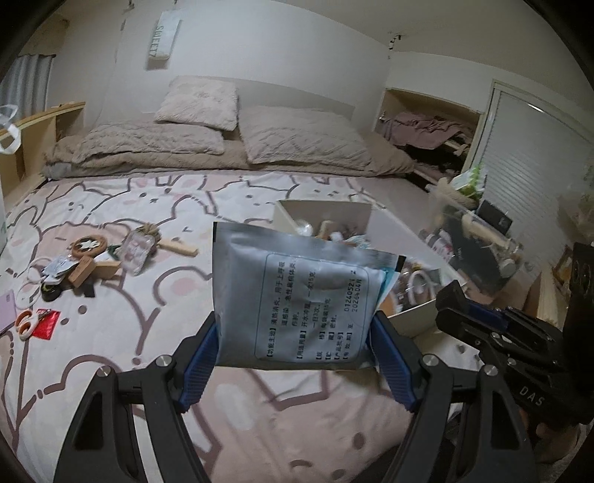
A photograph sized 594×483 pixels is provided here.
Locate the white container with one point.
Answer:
(323, 210)

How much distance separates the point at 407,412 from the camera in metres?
0.23

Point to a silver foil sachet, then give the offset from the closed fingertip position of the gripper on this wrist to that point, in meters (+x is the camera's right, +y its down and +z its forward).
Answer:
[293, 297], offset (0.000, -0.017, -0.035)

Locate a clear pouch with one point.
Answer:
(137, 250)

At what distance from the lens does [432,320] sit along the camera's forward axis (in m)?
0.34

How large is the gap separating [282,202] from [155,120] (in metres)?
0.80

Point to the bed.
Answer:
(156,208)

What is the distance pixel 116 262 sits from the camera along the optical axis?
31.5 cm

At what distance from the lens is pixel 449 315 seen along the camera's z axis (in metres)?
0.13

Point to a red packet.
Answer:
(46, 323)

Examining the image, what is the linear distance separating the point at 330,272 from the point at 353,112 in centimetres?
162.5

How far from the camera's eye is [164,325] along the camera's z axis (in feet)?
0.93

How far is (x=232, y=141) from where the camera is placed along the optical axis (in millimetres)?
922

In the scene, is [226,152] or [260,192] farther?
[226,152]

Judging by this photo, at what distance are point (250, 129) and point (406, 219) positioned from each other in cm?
78.7

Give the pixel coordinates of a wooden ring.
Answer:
[87, 246]

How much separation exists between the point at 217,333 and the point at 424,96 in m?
1.63

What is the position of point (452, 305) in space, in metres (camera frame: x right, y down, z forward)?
(0.117, 0.037, 0.137)

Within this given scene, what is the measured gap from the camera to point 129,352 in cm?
22.9

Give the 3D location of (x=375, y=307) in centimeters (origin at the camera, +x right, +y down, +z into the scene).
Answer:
(4.0, 2.6, 10.5)

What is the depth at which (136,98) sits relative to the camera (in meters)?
0.77

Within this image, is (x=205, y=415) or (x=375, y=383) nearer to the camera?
(x=205, y=415)
